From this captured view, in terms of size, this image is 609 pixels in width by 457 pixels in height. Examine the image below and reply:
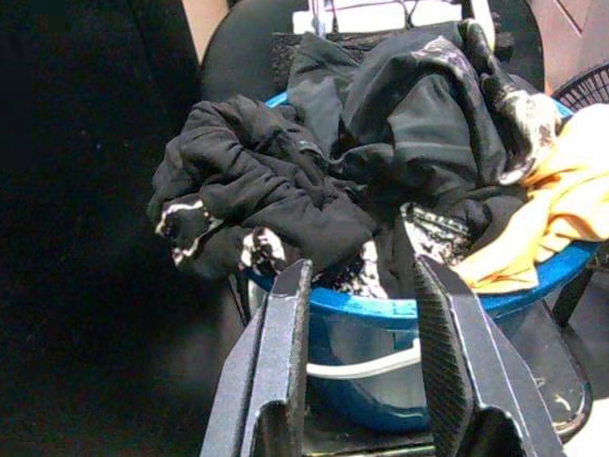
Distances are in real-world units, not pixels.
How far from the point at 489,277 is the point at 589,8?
136.6 cm

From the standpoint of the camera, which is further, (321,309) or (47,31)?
(47,31)

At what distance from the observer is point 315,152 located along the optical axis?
316 millimetres

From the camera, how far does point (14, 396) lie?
0.975 ft

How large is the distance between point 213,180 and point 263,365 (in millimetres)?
198

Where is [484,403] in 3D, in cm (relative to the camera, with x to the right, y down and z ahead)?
(2.7, 2.6, 6.6)

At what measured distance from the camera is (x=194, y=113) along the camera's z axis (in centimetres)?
28.7

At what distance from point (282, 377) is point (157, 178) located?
0.279 m

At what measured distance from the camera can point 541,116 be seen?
0.268 metres

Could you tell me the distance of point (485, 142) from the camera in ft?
0.893

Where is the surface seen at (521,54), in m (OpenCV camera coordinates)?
(0.262, -0.210, 0.516)

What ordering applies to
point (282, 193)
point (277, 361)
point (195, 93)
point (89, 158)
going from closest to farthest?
point (277, 361) < point (282, 193) < point (89, 158) < point (195, 93)

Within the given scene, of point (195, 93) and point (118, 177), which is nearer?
point (118, 177)

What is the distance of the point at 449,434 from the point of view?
0.249 feet

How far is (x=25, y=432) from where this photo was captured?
307 mm

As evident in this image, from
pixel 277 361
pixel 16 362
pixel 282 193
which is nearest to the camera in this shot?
pixel 277 361

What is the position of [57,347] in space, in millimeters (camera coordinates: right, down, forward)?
(-188, 90, 330)

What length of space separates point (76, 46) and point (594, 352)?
3.320 feet

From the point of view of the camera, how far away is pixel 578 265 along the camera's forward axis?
0.830 ft

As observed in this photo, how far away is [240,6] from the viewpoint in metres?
0.501

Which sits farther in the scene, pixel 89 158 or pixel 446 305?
pixel 89 158

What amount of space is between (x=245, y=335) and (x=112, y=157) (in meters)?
0.353

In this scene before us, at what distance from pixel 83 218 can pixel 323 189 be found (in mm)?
203
